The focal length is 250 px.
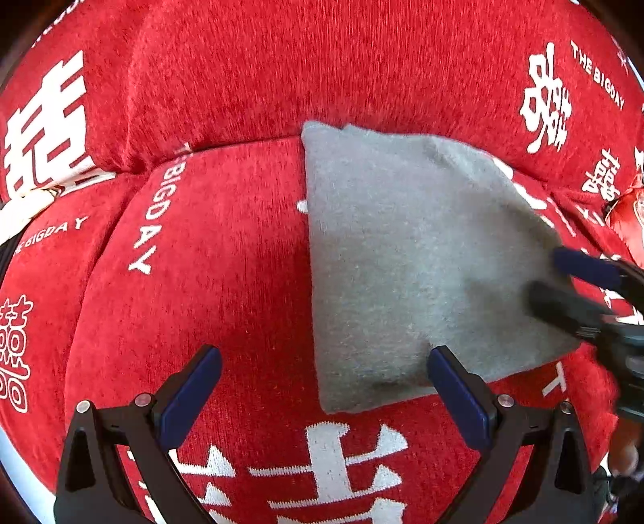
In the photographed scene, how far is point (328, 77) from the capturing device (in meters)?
0.226

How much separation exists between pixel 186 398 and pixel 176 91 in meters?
0.325

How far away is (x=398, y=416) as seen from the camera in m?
0.130

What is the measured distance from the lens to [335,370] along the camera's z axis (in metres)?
0.112

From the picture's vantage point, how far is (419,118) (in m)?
0.270

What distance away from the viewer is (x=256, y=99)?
24.3 centimetres

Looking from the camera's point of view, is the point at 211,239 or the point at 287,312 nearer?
the point at 287,312

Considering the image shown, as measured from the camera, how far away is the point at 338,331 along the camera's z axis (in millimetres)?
121

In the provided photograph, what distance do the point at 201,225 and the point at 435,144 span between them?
0.881ft

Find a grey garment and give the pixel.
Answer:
(407, 258)

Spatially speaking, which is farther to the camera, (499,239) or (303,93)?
(303,93)

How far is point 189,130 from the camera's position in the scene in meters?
0.267

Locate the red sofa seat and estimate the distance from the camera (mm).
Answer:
(226, 250), 202 mm

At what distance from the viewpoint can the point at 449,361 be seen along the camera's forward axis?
90 mm

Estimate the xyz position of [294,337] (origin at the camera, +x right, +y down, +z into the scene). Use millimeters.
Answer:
(-18, 49, 158)

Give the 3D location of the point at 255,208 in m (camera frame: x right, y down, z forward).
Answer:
(-0.065, -0.053, 0.234)

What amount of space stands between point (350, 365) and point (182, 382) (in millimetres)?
76

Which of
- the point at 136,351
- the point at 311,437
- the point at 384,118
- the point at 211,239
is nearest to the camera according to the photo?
the point at 311,437

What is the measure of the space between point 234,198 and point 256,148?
10.5 cm
